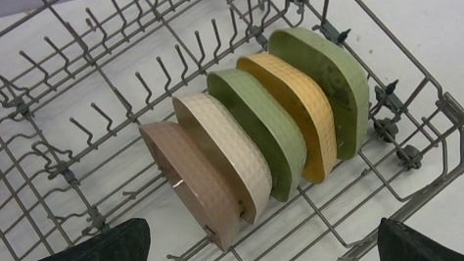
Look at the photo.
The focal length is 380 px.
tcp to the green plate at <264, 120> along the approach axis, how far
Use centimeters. 17.2 centimeters
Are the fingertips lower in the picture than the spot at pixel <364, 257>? no
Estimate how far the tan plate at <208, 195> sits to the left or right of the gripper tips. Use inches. left by 2.0 inches
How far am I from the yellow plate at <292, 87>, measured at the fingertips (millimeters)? 216 millimeters
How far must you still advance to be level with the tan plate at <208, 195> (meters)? 0.114 meters
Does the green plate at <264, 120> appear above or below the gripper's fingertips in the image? above
